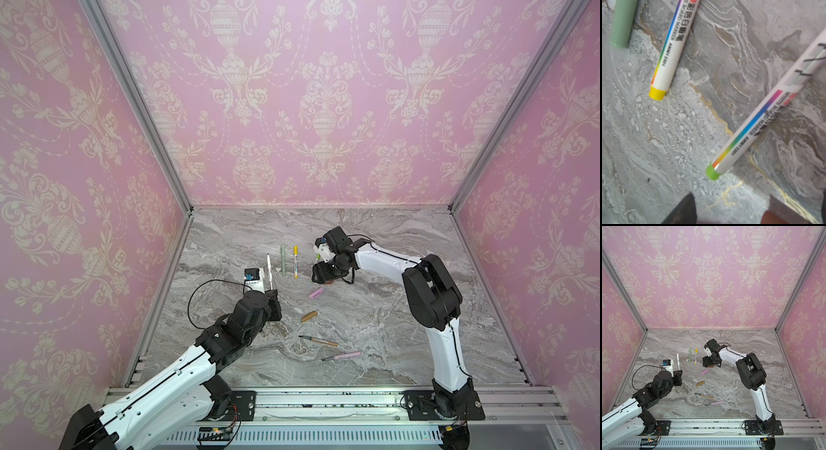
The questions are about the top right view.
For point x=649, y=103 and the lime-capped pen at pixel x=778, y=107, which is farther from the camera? point x=649, y=103
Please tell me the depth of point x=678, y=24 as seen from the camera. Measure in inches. 4.4 in
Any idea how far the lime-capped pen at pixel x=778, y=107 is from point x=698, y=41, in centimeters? 6.2 cm
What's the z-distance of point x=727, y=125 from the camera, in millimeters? 116 mm
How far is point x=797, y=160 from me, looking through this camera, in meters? 0.096 m
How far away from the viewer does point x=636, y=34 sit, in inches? 5.6 in
